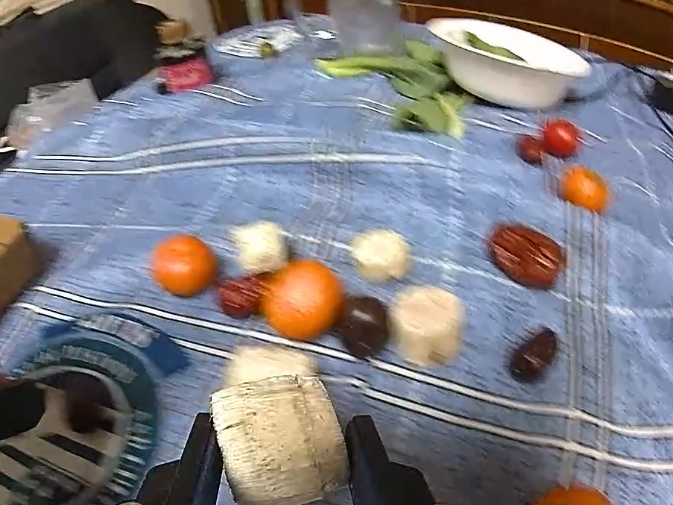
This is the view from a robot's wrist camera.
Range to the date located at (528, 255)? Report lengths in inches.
7.8
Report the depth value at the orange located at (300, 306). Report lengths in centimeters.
19.0
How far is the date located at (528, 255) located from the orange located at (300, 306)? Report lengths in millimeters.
115
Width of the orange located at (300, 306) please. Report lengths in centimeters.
3.2
